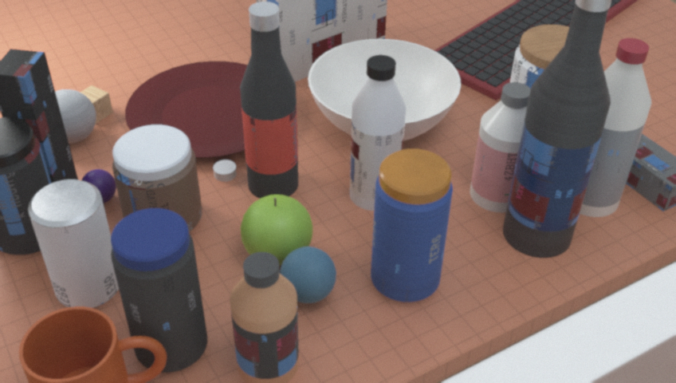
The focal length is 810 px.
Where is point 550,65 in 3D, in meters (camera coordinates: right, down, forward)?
(0.200, -0.118, 0.767)

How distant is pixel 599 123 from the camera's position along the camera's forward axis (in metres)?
0.770

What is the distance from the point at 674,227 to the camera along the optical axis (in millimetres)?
918

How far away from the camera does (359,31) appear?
115.2 cm

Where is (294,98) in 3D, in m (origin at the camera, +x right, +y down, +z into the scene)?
(-0.047, -0.100, 0.875)

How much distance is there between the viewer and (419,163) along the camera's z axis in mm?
762

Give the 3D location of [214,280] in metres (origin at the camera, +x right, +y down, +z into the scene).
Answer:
(-0.129, 0.093, 0.851)

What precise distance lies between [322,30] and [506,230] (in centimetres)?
39.5

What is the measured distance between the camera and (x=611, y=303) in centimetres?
24.0

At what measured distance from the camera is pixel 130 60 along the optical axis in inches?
45.87

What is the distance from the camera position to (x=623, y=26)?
4.108 ft

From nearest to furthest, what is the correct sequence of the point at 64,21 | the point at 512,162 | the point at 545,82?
the point at 545,82 < the point at 512,162 < the point at 64,21

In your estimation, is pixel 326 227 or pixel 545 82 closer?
pixel 545 82

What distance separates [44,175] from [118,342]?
0.235 meters

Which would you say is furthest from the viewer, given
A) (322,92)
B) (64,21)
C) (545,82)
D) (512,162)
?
(64,21)

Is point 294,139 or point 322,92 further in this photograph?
point 322,92

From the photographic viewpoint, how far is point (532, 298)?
83.7 centimetres

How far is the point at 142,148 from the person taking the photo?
851 mm

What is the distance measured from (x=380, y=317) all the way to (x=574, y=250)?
23.6 cm

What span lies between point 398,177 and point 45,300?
0.382m

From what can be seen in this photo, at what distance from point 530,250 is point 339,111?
323 millimetres

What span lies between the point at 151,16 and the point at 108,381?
28.58 inches
